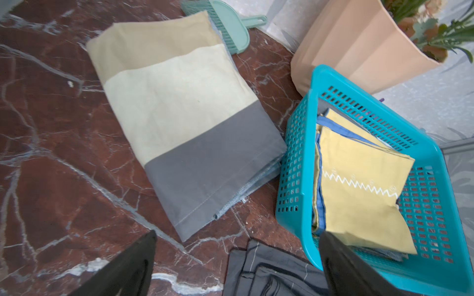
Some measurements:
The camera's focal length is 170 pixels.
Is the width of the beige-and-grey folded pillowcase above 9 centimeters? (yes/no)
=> yes
